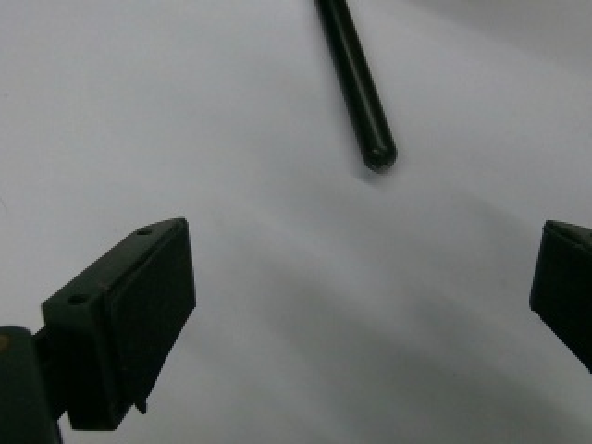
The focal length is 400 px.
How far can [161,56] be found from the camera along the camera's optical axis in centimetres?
16.2

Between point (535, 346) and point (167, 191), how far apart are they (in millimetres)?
132

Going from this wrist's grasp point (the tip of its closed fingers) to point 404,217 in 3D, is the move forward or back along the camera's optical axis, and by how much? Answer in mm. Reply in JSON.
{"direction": "forward", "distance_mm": 23}

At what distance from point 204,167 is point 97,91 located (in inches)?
2.18

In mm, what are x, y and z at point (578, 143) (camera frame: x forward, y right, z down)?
(135, 100, -28)

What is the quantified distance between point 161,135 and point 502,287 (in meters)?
0.130

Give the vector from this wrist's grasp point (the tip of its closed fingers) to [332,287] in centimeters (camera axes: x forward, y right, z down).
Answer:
(1.9, -0.5, 1.3)

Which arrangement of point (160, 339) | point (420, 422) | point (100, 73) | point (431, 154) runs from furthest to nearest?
1. point (100, 73)
2. point (431, 154)
3. point (420, 422)
4. point (160, 339)

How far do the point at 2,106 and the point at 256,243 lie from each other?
0.378ft

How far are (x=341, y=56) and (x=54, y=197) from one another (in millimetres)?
114

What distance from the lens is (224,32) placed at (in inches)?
6.39

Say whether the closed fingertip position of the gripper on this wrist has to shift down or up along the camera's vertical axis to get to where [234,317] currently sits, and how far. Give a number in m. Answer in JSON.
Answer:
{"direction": "down", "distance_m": 0.022}

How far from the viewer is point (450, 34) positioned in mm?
152

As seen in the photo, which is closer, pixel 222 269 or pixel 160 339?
pixel 160 339

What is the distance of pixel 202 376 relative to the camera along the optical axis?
0.127 meters

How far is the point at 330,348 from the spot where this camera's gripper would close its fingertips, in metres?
0.035

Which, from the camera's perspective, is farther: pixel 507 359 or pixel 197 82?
pixel 197 82

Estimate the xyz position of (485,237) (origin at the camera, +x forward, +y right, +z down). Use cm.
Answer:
(12.9, 6.3, 0.5)

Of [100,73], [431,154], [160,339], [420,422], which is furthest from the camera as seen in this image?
[100,73]

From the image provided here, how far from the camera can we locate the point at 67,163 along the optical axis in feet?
0.502

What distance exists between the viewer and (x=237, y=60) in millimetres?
158

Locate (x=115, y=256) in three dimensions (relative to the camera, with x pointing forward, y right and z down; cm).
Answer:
(7.8, -3.4, 0.6)

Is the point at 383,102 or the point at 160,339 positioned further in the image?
the point at 383,102

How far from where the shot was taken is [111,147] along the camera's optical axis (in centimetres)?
15.3

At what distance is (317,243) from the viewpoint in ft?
0.442

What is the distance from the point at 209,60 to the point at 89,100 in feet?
0.159

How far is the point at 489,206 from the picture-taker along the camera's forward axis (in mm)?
132
